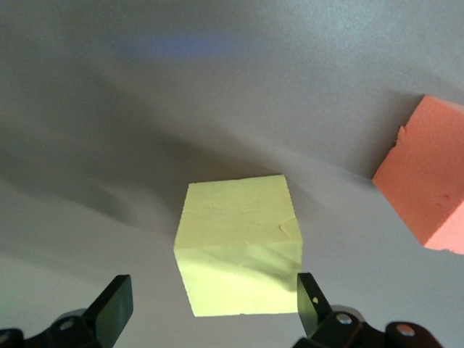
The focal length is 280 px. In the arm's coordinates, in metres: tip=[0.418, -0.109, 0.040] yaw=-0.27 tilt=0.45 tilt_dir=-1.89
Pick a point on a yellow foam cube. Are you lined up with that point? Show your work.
Yellow foam cube: at (239, 243)
Going straight down, the gripper lands at: (215, 277)
Offset right in the picture ~ 0.014 m
Offset up in the picture ~ 0.041 m
Picture right, in the arm's axes = (cos(yaw), sin(yaw)) = (cos(-0.27), sin(-0.27)) = (0.964, -0.267)
Picture up, in the arm's axes = (-sin(yaw), cos(yaw)) = (0.267, 0.964)
Move = offset right * picture right + offset up * picture up = 0.014 * (0.964, -0.267) + 0.041 * (0.267, 0.964) = (0.024, 0.036) m
Target = tip + move = (0.418, -0.109) + (0.024, 0.036) = (0.442, -0.073) m
Distance to move = sqrt(0.024**2 + 0.036**2) = 0.043 m
Lined up (within 0.02 m)? 0.043 >= 0.02, so no
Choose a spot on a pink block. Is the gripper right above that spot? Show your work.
Pink block: at (419, 177)
Going straight down, the gripper lands at: (215, 277)
Offset right in the picture ~ 0.101 m
Offset up in the picture ~ 0.064 m
Picture right, in the arm's axes = (cos(yaw), sin(yaw)) = (cos(-0.27), sin(-0.27)) = (0.964, -0.267)
Picture up, in the arm's axes = (-sin(yaw), cos(yaw)) = (0.267, 0.964)
Move = offset right * picture right + offset up * picture up = 0.101 * (0.964, -0.267) + 0.064 * (0.267, 0.964) = (0.114, 0.035) m
Target = tip + move = (0.418, -0.109) + (0.114, 0.035) = (0.532, -0.074) m
Distance to move = sqrt(0.114**2 + 0.035**2) = 0.119 m
Lined up (within 0.02 m)? 0.119 >= 0.02, so no
